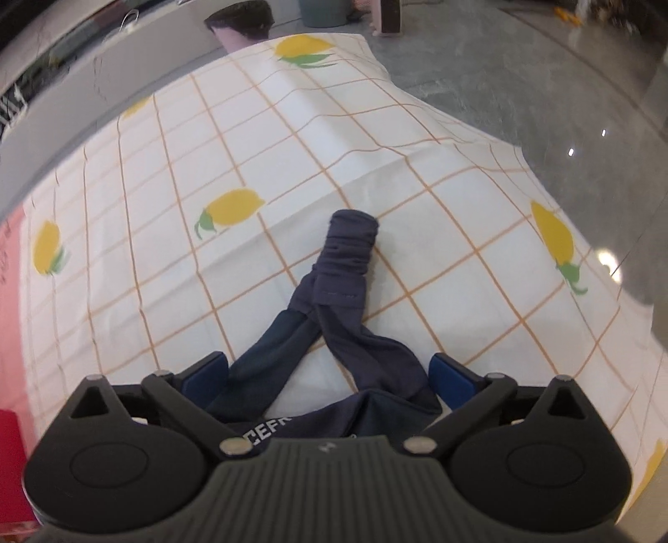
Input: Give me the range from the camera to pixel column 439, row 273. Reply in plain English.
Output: Along the camera's viewing axis, pixel column 439, row 273 is 6.1 inches out.
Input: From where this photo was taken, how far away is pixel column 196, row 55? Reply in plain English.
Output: From where the picture was taken, pixel column 196, row 55 is about 41.0 inches away.
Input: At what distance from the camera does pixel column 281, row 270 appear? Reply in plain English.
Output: The distance between the lens and pixel column 281, row 270 is 6.6 inches.
